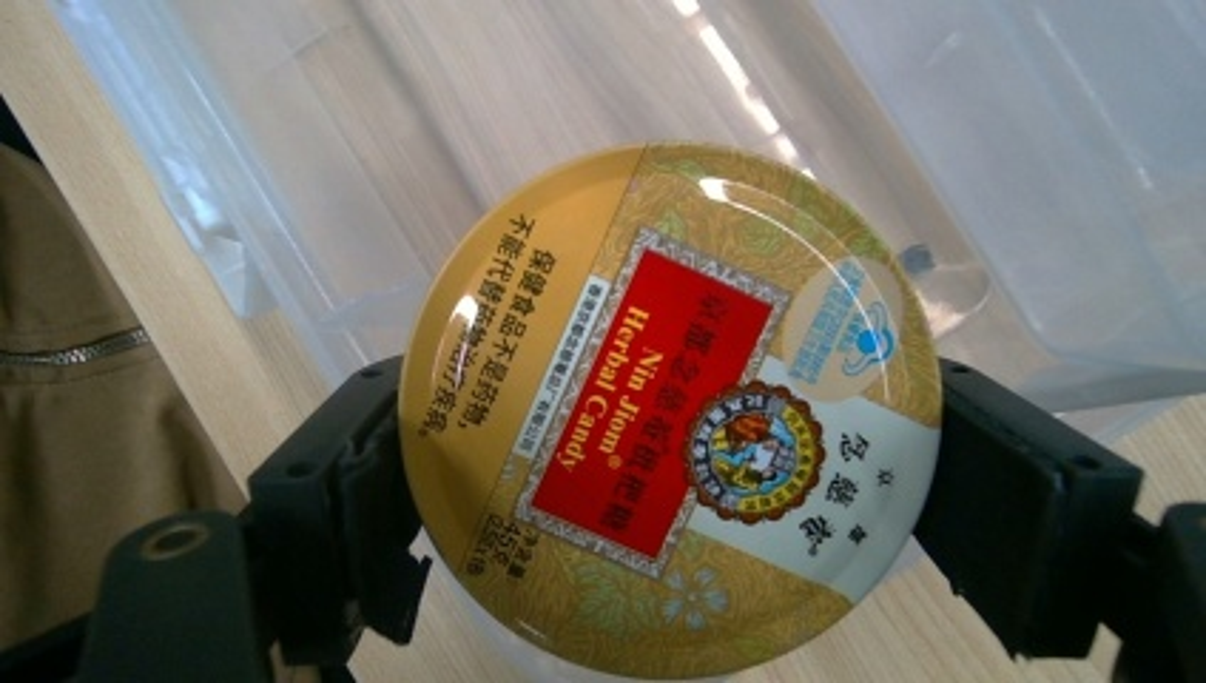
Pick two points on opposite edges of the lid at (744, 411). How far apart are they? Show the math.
Actual size ≈ 6.5 cm
Opposite edges: (402, 411), (940, 411)
Size in the image = 940 - 402 = 538 px
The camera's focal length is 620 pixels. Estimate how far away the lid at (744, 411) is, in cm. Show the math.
Distance = focal length * actual size / size in the image = 620 * 6.5 / 538 = 7.5 cm
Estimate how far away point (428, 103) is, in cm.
22.3
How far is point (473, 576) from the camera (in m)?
0.076
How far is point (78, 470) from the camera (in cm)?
23.7
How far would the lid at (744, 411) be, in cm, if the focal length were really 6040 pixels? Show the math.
Distance = focal length * actual size / size in the image = 6040 * 6.5 / 538 = 73.0 cm
